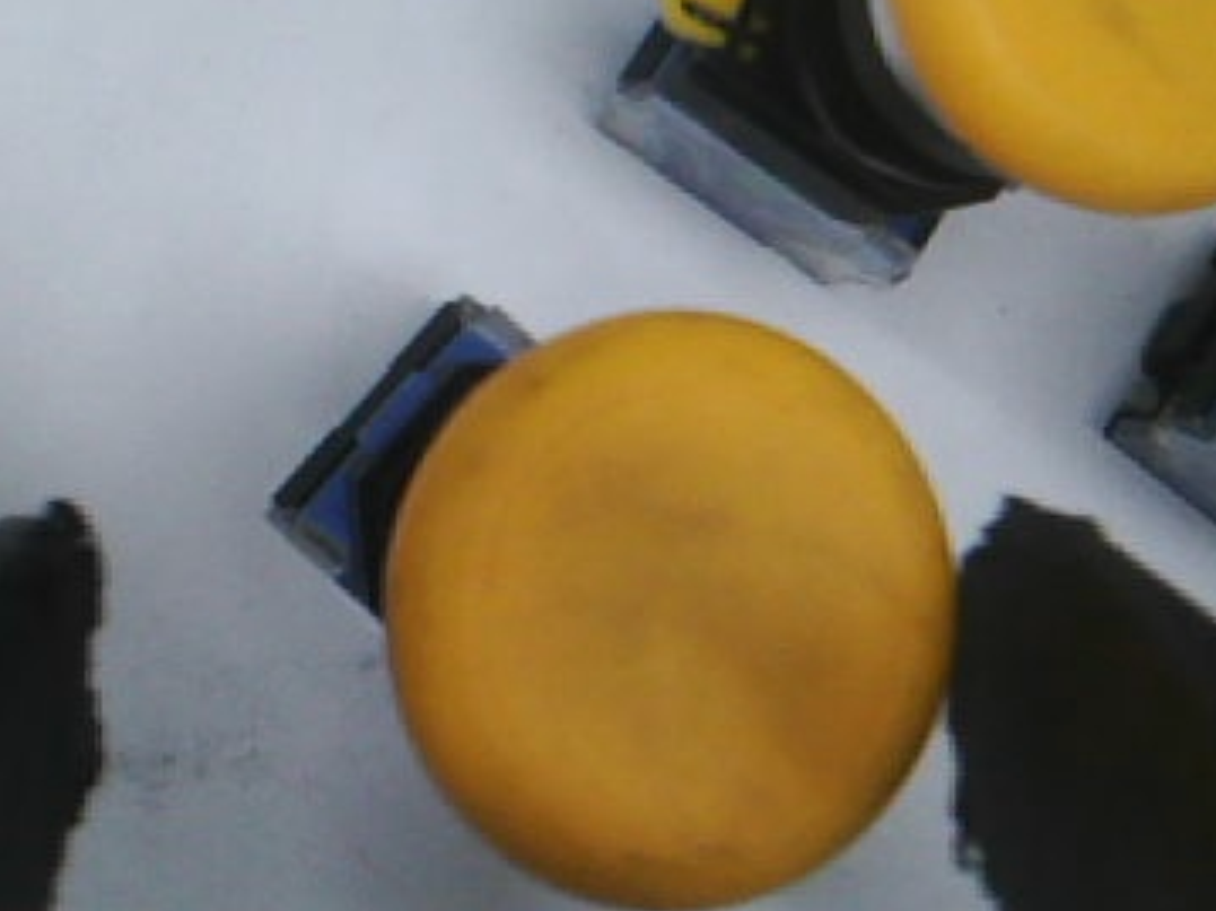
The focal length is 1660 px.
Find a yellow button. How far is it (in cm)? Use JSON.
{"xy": [675, 590], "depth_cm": 10.5}
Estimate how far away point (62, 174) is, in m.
0.171
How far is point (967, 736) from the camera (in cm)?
11.4
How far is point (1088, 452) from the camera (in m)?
0.195
